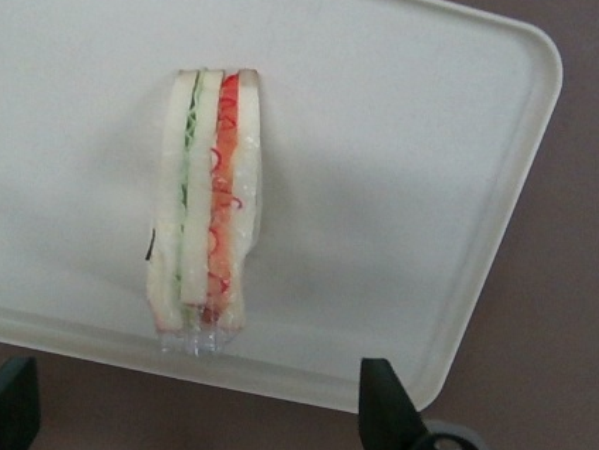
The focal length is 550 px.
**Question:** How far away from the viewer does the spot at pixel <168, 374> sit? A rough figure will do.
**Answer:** The camera is 37 cm from the spot at pixel <168, 374>.

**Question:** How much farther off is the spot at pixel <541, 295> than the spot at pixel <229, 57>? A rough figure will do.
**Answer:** Around 7 cm deeper.

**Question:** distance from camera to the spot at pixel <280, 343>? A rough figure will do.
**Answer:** Estimated at 37 cm.

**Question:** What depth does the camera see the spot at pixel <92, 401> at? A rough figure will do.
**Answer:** Somewhere near 37 cm.

